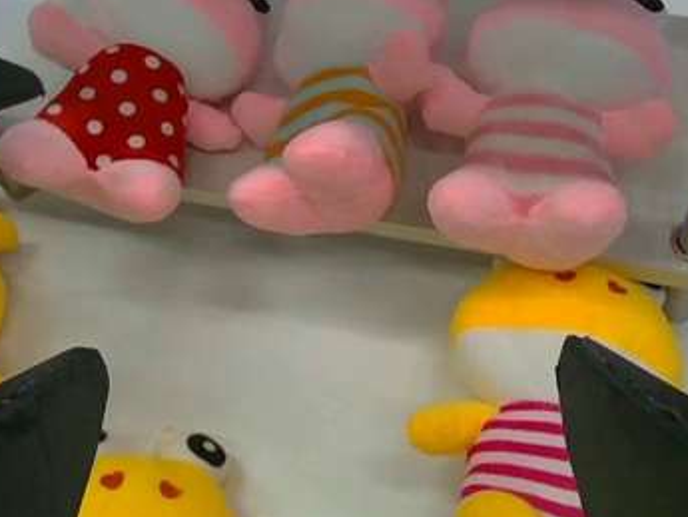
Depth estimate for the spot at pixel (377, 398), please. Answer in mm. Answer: 455 mm
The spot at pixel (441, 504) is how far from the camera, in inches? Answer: 16.4 in
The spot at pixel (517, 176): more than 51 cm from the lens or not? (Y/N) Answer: N
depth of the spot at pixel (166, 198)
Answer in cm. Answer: 42.4 cm
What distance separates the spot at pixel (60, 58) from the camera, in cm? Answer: 46.7 cm
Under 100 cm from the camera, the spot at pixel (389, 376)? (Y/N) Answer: Y
